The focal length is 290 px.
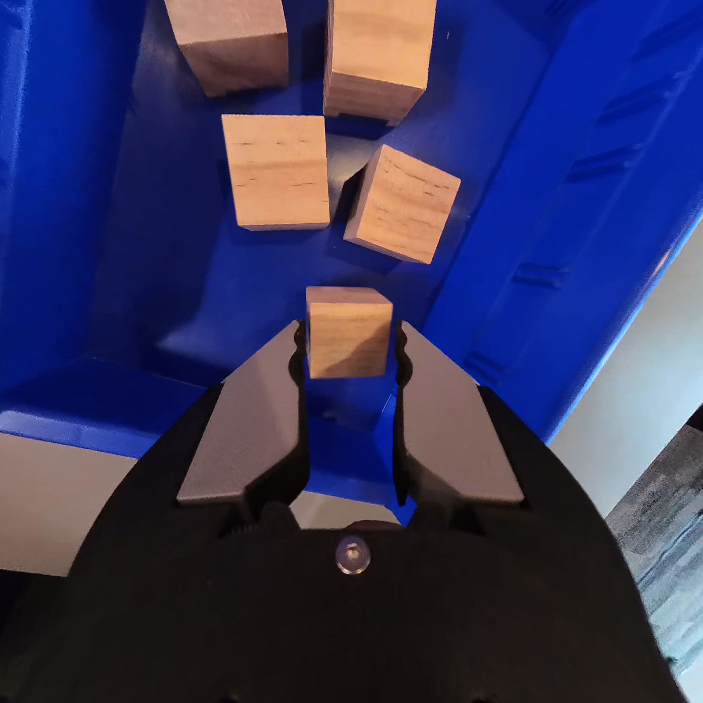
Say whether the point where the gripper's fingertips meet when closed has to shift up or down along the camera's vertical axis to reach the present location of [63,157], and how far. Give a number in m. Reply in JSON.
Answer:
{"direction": "up", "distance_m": 0.060}

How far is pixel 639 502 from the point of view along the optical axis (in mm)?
1567

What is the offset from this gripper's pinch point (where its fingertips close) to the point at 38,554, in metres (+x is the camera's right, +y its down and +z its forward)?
(-0.213, 0.153, 0.049)

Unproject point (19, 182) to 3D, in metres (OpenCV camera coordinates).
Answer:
(-0.115, -0.058, 0.102)

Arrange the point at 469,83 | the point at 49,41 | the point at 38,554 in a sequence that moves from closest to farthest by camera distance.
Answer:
the point at 49,41 < the point at 469,83 < the point at 38,554

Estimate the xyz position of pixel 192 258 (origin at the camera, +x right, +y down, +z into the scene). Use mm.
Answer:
(-86, -50, 159)

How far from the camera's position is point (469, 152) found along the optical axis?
0.167m

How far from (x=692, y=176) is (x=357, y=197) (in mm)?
120

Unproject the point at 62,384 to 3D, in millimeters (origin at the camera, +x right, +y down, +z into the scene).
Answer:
(-139, 16, 142)

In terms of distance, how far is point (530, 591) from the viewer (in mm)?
45

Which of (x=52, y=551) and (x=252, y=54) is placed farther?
(x=52, y=551)

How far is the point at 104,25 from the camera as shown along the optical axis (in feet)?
0.363

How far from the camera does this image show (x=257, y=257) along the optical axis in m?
0.164

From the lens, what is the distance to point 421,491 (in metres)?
0.070

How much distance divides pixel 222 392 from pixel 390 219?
3.99 inches

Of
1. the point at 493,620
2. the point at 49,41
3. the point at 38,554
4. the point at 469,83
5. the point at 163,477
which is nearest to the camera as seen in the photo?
the point at 493,620

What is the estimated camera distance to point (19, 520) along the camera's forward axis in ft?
0.627

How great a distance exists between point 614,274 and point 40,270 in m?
0.221

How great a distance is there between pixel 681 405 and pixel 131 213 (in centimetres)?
44.4

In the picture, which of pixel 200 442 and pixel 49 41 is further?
pixel 49 41

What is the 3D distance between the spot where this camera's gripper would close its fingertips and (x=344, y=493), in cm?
9.7

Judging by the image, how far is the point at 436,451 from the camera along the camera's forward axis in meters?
0.072

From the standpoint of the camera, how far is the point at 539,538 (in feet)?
0.183

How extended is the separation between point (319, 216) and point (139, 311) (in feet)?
0.376

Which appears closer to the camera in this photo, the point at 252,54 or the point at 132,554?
the point at 132,554

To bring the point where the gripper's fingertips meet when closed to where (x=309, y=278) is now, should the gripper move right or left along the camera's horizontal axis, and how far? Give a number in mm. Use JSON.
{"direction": "left", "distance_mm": 24}

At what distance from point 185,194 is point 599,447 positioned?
1.213 feet
